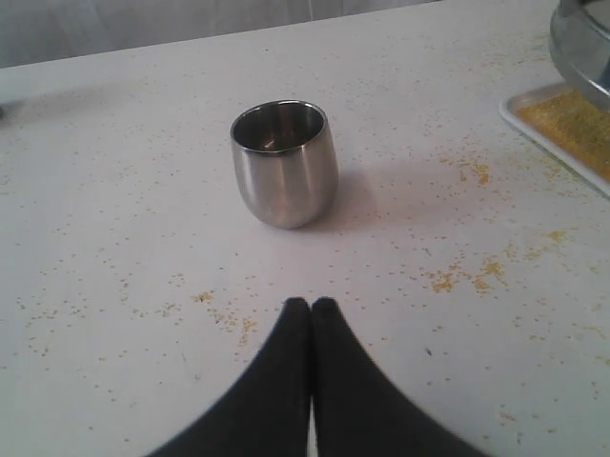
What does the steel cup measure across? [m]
0.072 m.
